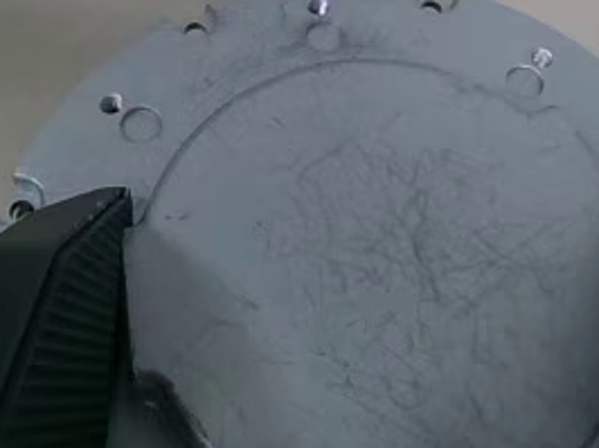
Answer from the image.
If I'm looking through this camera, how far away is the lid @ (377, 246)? 3.7 inches
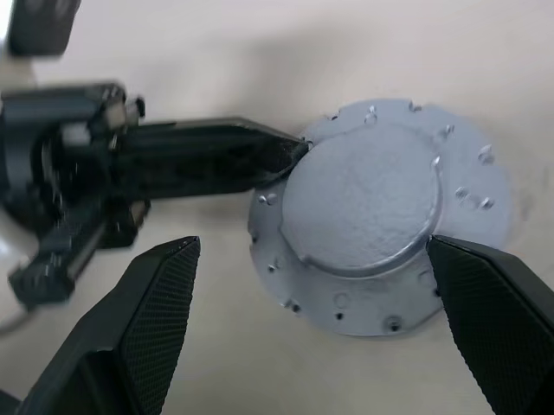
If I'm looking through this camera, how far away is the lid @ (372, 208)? 4.6 inches
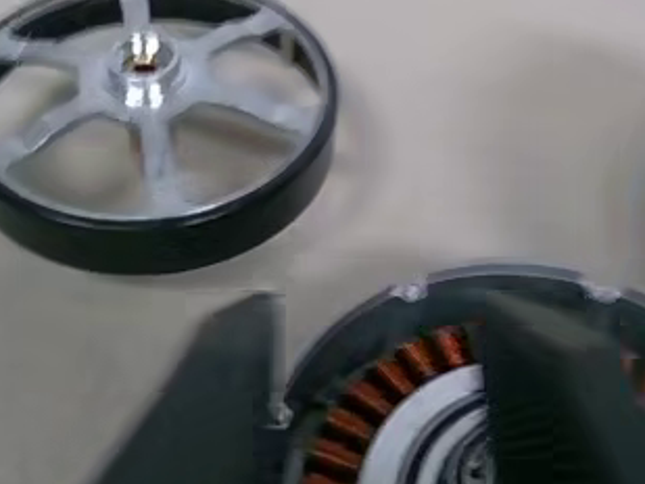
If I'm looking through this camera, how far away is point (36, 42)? 7.0 inches
